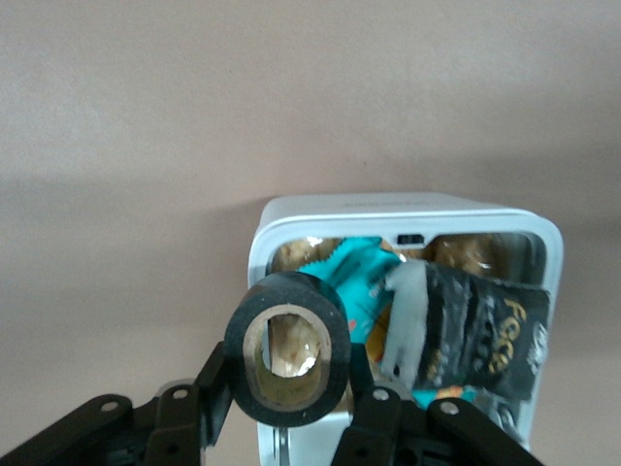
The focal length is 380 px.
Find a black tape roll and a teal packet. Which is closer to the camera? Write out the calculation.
Black tape roll: pixel (281, 402), depth ≈ 14.1 cm
Teal packet: pixel (359, 264), depth ≈ 18.5 cm
Comparison: 14.1 < 18.5
Closer to the camera: black tape roll
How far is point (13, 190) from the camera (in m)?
0.26
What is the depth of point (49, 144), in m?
0.25
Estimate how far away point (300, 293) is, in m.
0.14
